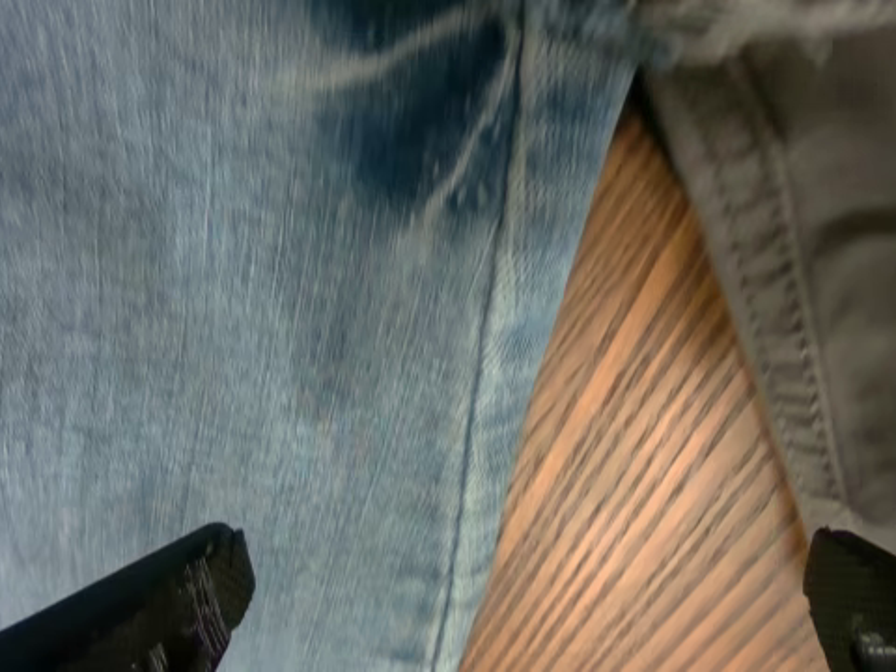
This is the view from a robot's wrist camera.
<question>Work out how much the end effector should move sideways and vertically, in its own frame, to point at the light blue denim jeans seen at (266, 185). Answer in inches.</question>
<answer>It's 1.6 in to the left and 2.1 in up.</answer>
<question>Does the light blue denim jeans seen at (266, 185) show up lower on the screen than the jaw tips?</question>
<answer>No.</answer>
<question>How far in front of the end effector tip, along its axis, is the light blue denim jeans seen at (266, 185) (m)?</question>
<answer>That'd be 0.023 m.</answer>
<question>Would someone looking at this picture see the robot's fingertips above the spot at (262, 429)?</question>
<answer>No.</answer>
